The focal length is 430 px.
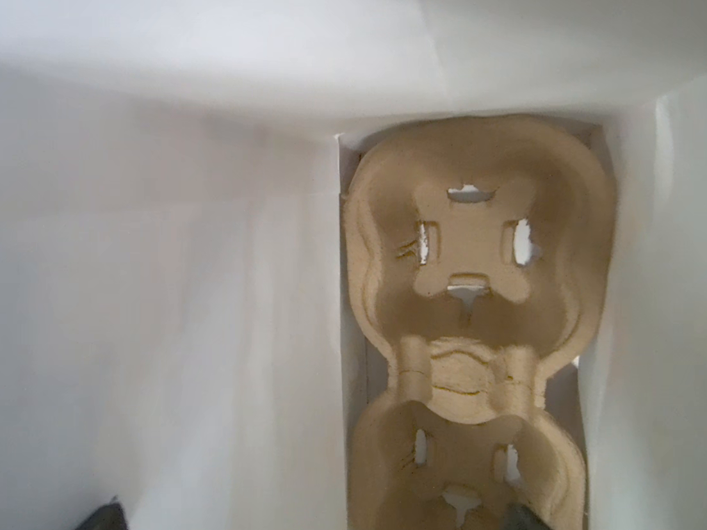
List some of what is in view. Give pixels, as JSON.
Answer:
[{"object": "brown cardboard cup carrier", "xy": [474, 313]}]

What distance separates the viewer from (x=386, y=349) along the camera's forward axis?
0.637 ft

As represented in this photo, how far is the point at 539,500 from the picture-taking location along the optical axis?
0.613 ft

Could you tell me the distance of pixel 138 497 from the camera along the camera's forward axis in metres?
0.10

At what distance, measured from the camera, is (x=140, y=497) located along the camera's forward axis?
9.8cm

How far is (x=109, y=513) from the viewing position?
84mm
